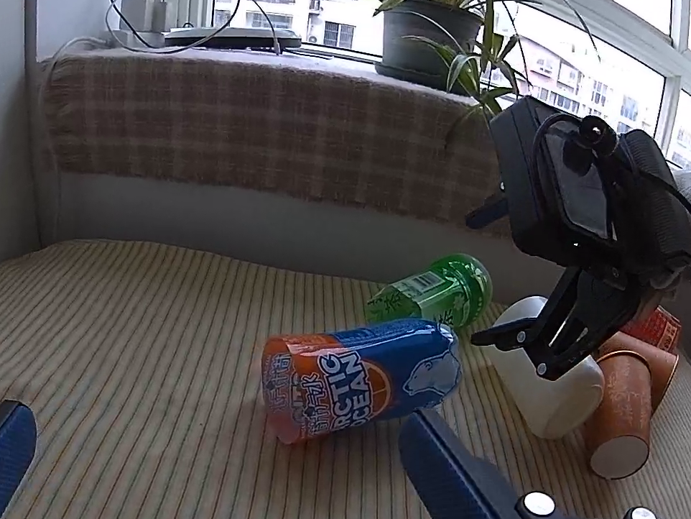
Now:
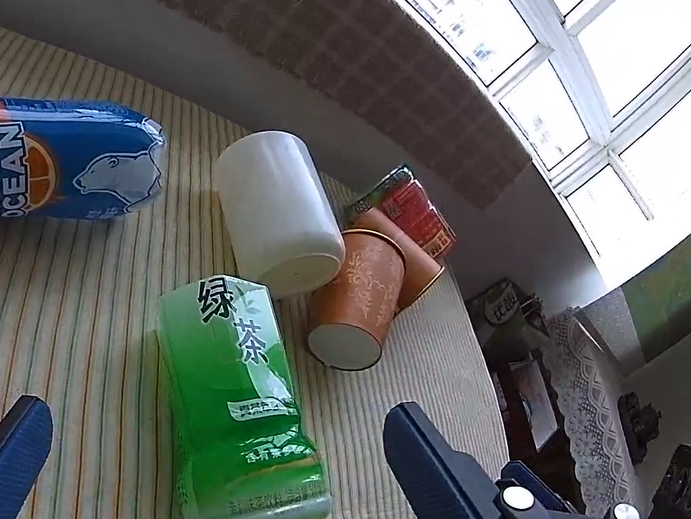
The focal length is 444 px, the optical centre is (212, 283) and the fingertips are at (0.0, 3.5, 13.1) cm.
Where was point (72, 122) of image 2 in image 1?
[393, 342]
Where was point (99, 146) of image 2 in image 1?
[417, 355]
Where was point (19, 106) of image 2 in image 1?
[348, 338]
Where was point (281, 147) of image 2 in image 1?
[537, 312]
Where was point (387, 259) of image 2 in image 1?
[635, 370]
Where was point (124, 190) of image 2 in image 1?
[439, 385]
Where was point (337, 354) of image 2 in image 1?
[615, 466]
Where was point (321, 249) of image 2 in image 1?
[586, 383]
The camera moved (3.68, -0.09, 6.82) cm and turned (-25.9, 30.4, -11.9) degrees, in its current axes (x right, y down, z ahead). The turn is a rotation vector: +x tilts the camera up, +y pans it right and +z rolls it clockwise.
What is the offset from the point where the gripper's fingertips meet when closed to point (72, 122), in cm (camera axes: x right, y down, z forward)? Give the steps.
Same point in image 1: (393, 342)
Lens distortion: too large to triangulate
Estimated depth ≈ 19.4 cm
Right of the camera ≈ -6.7 cm
Down from the camera ≈ -7.7 cm
From the fingertips = (right, down, depth) - fingertips = (-6.7, -7.7, 19.4) - (0.0, 3.5, 13.1) = (-6.7, -11.2, 6.3) cm
Between the fingers? no
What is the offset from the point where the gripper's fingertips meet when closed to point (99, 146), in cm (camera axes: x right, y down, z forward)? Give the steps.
Same point in image 1: (417, 355)
Lens distortion: too large to triangulate
Estimated depth ≈ 20.1 cm
Right of the camera ≈ -5.4 cm
Down from the camera ≈ -6.6 cm
From the fingertips = (right, down, depth) - fingertips = (-5.4, -6.6, 20.1) - (0.0, 3.5, 13.1) = (-5.4, -10.1, 7.0) cm
Between the fingers? no
